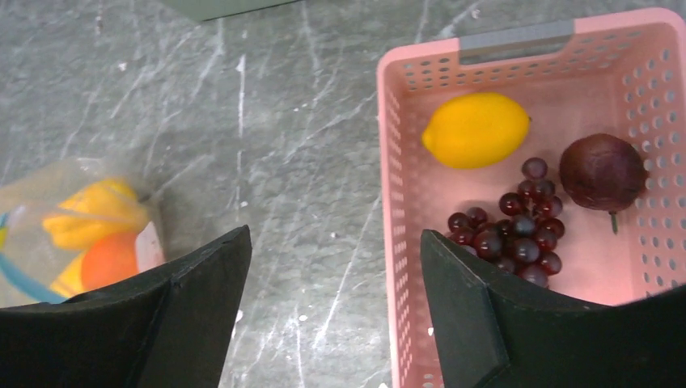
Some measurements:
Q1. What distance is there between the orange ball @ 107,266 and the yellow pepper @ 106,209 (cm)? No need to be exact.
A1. It's about 7 cm.

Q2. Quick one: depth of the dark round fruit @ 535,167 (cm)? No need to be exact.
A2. The depth is 30 cm.

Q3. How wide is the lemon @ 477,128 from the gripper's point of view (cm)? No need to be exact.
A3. Approximately 6 cm.

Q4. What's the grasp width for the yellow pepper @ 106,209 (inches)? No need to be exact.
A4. Close to 2 in.

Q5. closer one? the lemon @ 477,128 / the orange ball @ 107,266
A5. Going with the lemon.

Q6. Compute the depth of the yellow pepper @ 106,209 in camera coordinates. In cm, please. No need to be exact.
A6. Depth: 37 cm.

